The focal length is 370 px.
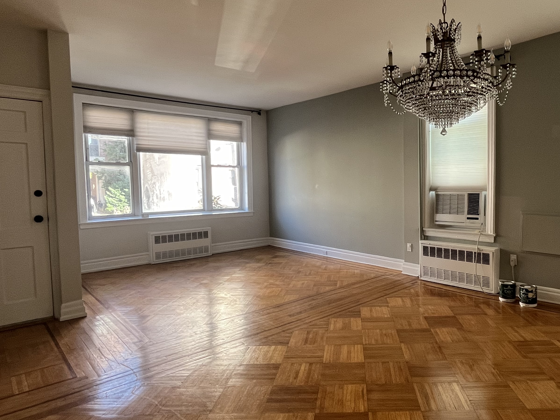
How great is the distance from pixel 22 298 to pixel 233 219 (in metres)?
3.65

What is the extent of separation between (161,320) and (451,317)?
2690 millimetres

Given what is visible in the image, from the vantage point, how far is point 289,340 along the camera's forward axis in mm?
3041

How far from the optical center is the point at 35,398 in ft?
8.39

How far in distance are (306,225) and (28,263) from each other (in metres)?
3.95

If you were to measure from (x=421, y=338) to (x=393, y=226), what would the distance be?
8.02 ft

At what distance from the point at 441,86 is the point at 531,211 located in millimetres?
2191

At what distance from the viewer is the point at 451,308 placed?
343 cm

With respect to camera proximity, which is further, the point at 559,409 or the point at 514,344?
the point at 514,344

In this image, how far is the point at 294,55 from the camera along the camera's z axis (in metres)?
4.12

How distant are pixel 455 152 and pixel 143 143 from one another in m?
4.72

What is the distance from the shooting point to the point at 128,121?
6.23 meters

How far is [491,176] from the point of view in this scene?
3.69m

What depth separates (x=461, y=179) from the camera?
13.5 feet

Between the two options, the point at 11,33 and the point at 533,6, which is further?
the point at 11,33

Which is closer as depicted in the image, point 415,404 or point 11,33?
point 415,404

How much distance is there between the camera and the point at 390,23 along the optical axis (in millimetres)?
3149

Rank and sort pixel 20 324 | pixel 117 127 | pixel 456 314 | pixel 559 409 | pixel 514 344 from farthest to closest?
1. pixel 117 127
2. pixel 20 324
3. pixel 456 314
4. pixel 514 344
5. pixel 559 409

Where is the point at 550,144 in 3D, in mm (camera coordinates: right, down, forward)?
(2678, -648, 3208)

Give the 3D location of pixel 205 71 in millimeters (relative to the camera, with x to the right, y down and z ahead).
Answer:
(-863, -1736, 4900)

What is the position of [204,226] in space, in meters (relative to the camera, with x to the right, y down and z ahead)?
(-1.21, 0.29, 6.87)

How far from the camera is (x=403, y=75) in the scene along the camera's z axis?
4608 mm

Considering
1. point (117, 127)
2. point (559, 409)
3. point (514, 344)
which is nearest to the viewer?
point (559, 409)
